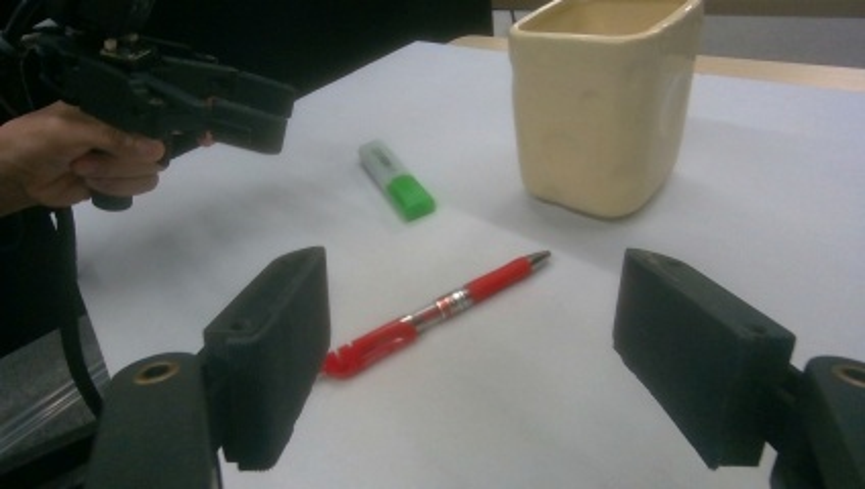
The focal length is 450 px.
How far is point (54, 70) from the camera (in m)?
0.234
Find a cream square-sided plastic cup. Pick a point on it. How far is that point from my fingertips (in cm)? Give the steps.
Where the fingertips would meet: at (466, 270), depth ≈ 11.2 cm
Cream square-sided plastic cup: at (602, 51), depth ≈ 20.9 cm
Forward = object depth - fingertip depth = 20.9 - 11.2 = 9.7 cm
Right of the fingertips ≈ 7.2 cm
Down from the fingertips ≈ -9.8 cm
Total distance = √(forward² + right² + down²) = √(9.7² + 7.2² + (-9.8)²) = 15.6 cm
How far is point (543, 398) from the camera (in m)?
0.198
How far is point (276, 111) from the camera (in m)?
0.331
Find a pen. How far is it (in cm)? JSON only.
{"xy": [392, 337], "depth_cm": 22.9}
